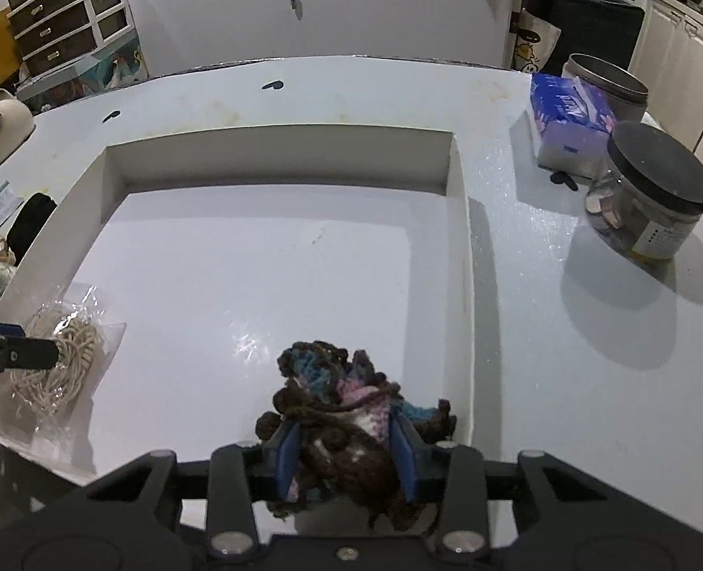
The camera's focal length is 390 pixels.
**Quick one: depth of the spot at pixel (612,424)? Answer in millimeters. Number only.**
186

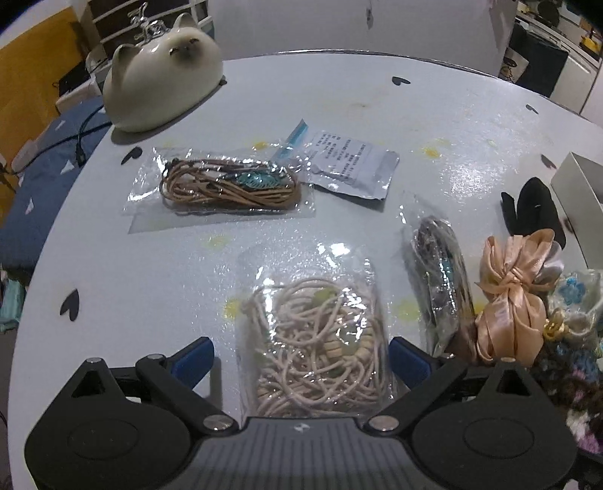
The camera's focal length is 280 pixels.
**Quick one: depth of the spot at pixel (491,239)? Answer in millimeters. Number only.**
165

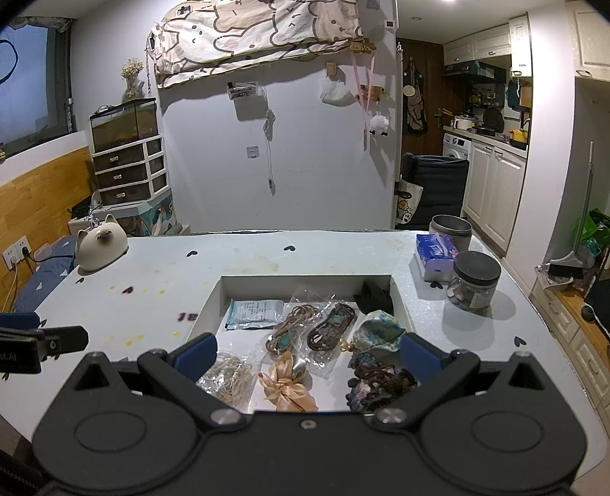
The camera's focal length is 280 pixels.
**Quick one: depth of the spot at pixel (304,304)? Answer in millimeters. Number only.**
515

